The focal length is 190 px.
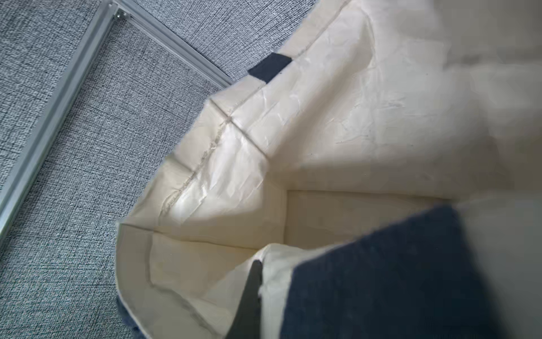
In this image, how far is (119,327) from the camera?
0.549 metres

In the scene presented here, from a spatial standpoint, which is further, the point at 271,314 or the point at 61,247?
the point at 61,247

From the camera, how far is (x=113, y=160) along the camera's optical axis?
1.643 ft

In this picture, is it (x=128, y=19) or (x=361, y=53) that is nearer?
(x=361, y=53)

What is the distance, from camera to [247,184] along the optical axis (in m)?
0.190

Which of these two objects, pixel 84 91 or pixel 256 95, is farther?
pixel 84 91

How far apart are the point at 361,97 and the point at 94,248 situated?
674 millimetres

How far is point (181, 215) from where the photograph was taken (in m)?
0.163

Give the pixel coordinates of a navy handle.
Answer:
[380, 278]

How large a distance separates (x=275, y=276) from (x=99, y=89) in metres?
0.618

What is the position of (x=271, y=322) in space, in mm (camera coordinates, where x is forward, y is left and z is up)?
(61, -2, -47)

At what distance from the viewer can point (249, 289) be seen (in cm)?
7.4

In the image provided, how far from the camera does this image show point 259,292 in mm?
73

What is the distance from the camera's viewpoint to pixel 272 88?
0.501 ft

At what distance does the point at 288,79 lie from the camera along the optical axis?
151 mm

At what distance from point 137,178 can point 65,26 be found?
1.175 ft

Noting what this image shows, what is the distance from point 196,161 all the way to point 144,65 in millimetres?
532

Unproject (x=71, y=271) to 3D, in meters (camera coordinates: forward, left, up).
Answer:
(0.470, 0.481, -0.245)
